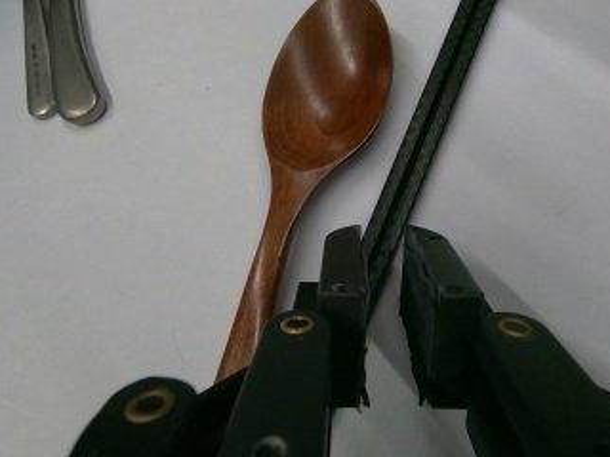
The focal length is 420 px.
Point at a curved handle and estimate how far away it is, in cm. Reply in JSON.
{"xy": [79, 99], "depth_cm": 16.2}
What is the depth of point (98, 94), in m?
0.162
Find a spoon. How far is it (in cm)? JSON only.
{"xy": [330, 73], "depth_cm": 13.1}
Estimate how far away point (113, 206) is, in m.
0.146
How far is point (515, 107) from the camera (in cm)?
13.1
